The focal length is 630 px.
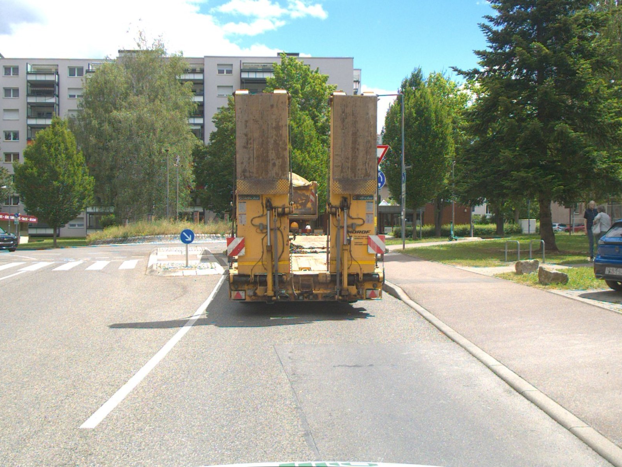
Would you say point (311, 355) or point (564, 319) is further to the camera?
point (564, 319)

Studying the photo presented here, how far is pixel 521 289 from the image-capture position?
41.8 feet

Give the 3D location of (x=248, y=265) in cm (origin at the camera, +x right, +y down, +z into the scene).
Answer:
(-98, 48, 993)

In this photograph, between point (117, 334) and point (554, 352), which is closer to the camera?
point (554, 352)

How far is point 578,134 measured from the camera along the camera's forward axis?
859 inches

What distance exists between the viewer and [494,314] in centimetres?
1001

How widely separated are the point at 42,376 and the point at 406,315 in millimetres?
5969

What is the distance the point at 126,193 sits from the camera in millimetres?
59774

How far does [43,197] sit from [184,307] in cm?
4521

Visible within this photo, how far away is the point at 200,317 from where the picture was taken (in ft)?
33.2

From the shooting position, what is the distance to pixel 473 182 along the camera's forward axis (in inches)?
965

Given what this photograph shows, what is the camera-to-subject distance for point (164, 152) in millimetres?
60473

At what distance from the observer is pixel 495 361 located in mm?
6953

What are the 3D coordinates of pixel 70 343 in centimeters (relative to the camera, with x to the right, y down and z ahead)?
(-306, 133, 792)

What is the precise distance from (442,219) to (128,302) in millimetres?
65958

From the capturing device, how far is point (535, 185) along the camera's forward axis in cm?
2236

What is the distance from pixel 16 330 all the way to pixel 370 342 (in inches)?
194

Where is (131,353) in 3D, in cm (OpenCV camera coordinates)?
(-213, 135, 737)

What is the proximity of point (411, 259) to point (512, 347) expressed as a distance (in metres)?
13.7

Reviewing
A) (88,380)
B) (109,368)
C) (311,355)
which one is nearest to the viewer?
(88,380)

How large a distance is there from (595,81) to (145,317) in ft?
64.0

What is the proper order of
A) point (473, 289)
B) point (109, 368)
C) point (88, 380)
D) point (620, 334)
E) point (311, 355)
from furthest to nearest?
point (473, 289) > point (620, 334) > point (311, 355) > point (109, 368) > point (88, 380)
